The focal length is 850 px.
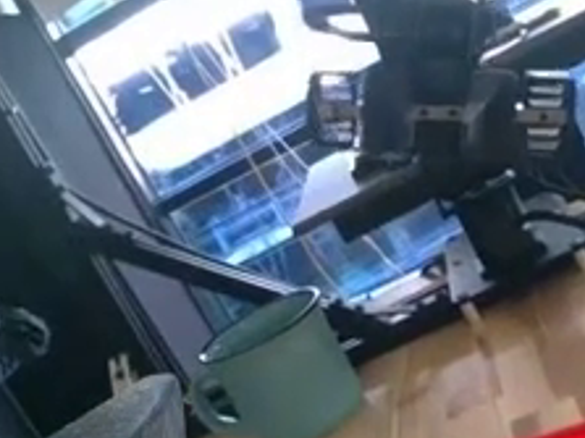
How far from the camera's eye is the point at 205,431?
2.755 feet

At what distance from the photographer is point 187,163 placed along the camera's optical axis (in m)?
3.484

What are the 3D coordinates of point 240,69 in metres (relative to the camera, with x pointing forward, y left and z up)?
(3.408, 0.203, 0.588)

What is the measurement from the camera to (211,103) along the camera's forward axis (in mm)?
3466

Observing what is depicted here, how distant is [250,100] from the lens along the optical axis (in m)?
3.433

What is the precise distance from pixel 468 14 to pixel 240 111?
2900 millimetres

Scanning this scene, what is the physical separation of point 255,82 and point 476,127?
9.543 feet

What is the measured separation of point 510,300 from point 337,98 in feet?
0.886

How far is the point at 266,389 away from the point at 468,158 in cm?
25.0

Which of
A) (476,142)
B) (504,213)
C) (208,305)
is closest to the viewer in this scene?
(476,142)

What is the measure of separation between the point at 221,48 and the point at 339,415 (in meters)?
2.871

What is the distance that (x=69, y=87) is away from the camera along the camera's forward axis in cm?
357.1

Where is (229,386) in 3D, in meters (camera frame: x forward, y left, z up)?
(0.692, 0.051, -0.138)

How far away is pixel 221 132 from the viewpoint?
347.9cm

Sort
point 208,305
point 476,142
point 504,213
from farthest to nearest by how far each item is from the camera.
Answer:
point 208,305 → point 504,213 → point 476,142

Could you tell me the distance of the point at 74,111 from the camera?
3.514 meters

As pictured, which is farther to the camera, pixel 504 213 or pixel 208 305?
pixel 208 305

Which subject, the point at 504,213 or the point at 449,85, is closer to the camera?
the point at 449,85

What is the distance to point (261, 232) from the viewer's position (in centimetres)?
335.9

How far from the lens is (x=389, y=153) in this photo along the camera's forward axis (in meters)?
0.583

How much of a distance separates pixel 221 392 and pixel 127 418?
2.448 feet

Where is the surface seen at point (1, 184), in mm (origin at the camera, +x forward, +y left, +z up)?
(798, 268, 31)
